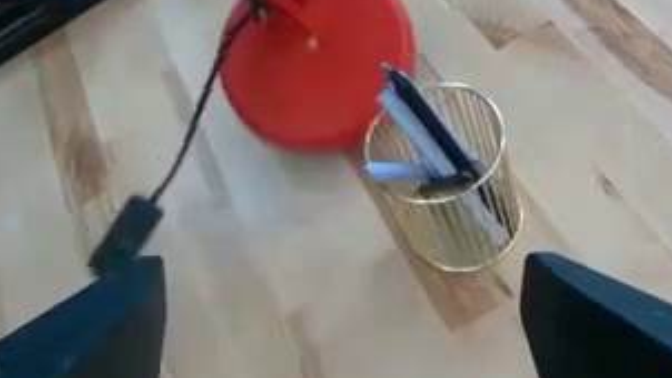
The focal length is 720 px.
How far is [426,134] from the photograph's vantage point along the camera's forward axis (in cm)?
42.1

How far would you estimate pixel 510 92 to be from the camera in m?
0.537

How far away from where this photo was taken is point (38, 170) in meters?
0.664

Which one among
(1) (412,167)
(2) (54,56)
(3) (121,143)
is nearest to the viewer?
(1) (412,167)

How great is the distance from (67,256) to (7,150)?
165 millimetres

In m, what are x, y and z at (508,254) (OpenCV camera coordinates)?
(0.111, 0.042, 0.477)

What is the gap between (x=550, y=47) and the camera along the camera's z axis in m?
0.545

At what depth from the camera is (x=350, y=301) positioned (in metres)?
0.497

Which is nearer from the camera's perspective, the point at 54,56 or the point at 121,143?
the point at 121,143

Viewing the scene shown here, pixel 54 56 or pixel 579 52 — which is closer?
pixel 579 52

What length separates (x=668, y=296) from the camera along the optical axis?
0.433 metres

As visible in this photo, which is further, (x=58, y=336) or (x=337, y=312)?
(x=337, y=312)

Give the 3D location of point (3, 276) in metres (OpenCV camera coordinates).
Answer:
(-0.288, 0.076, 0.612)

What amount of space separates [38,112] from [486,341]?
1.624 ft

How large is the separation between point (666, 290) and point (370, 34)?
257mm

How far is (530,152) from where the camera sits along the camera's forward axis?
19.99 inches

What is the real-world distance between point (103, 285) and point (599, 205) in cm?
43.0

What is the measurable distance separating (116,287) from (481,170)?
336mm

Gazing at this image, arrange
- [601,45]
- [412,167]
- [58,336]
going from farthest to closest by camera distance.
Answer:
[601,45]
[412,167]
[58,336]

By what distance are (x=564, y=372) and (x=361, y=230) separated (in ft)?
1.386

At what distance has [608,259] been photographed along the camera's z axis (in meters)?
0.455

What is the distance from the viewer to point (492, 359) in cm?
44.8

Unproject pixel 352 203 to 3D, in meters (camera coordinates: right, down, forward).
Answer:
(0.011, 0.010, 0.534)
